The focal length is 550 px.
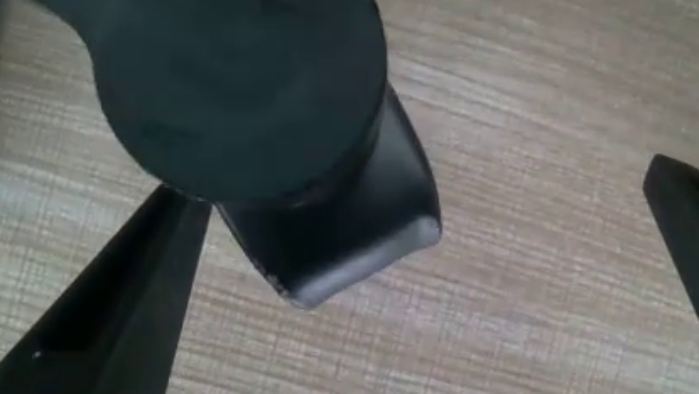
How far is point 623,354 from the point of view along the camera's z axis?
18.7 centimetres

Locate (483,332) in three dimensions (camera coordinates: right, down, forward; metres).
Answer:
(0.046, 0.047, 0.187)

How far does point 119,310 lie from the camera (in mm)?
82

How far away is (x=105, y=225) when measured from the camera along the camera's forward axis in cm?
18.7

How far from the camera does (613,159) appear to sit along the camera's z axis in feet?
0.622

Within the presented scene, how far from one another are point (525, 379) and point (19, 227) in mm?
178

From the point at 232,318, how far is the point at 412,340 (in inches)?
2.42

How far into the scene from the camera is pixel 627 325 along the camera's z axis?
0.614 ft

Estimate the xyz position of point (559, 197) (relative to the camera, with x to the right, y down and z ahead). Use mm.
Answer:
(74, 0, 189)

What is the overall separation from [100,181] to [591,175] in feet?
0.553

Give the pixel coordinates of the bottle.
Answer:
(250, 73)

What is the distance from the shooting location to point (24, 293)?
186mm

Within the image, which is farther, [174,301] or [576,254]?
[576,254]

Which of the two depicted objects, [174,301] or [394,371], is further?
[394,371]

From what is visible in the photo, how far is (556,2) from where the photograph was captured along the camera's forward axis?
191 millimetres

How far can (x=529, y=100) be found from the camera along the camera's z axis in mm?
190

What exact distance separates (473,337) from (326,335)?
50 mm
